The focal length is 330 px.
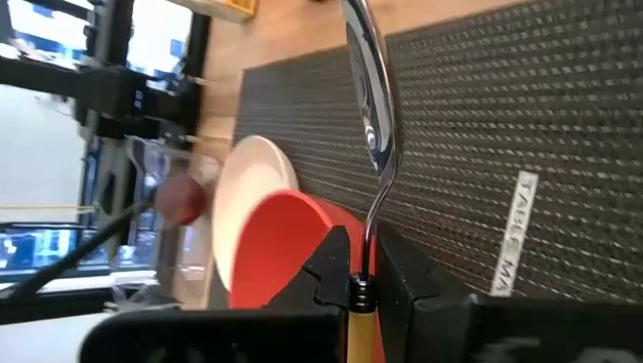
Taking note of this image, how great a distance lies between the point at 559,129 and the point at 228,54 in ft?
1.610

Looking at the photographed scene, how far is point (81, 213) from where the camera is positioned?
2.973m

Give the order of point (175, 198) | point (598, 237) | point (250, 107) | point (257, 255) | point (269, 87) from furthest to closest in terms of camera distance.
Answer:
point (175, 198), point (250, 107), point (269, 87), point (257, 255), point (598, 237)

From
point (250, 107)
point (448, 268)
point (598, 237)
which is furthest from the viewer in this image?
point (250, 107)

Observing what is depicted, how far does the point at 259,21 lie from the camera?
457mm

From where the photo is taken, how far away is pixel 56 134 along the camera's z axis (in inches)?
108.66

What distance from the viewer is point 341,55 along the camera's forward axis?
310mm

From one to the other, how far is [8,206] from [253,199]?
10.895 feet

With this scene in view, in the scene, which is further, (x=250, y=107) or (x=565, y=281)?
(x=250, y=107)

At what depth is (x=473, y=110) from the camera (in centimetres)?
20.4

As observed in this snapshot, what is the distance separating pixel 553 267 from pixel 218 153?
47.2 cm

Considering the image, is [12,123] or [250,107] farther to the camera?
[12,123]

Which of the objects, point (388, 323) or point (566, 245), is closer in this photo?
point (388, 323)

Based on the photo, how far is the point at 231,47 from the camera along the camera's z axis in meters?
0.530

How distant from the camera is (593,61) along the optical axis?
15.8 centimetres

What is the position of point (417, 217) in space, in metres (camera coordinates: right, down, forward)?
(0.066, 0.025, 0.229)

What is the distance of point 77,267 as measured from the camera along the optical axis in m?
0.577

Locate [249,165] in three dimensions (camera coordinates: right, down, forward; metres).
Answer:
(-0.091, -0.020, 0.421)

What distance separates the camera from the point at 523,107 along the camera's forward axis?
181 mm

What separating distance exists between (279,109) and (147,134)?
0.430 metres

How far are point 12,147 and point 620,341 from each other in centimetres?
356.6

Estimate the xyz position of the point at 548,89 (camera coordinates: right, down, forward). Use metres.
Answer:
(0.120, -0.048, 0.172)

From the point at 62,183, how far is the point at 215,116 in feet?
10.042
